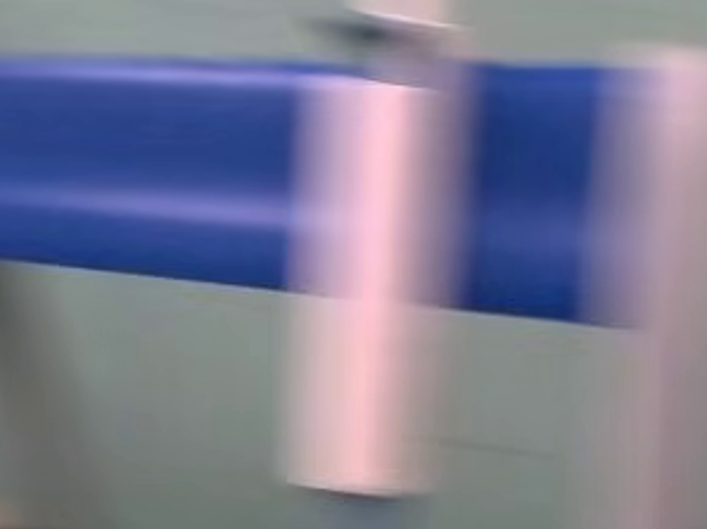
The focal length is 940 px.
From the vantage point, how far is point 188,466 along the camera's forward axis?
859 millimetres

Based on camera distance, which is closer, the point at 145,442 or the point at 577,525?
the point at 577,525

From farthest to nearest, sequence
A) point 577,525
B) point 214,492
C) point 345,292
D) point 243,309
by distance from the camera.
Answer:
point 214,492
point 243,309
point 577,525
point 345,292

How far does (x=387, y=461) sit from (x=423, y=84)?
0.093m

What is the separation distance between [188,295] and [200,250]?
53.3 cm

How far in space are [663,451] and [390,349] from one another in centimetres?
7.0

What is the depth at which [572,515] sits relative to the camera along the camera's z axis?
68.3 cm

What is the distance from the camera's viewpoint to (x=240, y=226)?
28.1cm

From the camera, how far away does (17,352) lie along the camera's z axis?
15.77 inches

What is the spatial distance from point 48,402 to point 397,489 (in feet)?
0.770

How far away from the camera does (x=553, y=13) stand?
61.4 centimetres

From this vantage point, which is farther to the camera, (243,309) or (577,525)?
(243,309)

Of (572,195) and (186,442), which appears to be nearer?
(572,195)

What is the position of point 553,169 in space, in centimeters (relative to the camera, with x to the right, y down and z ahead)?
(5.2, -2.5, 24.0)

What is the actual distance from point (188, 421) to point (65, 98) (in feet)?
1.864

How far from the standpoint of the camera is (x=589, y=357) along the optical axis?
25.56 inches

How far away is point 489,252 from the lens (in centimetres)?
24.6

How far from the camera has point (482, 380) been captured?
0.695 metres

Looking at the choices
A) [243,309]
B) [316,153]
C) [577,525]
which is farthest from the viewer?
[243,309]

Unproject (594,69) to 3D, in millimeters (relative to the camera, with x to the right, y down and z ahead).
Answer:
(64, -51, 241)

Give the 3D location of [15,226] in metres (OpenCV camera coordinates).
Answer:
(-0.110, -0.013, 0.319)

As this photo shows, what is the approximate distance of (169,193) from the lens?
11.55 inches

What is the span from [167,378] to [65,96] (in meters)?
0.558
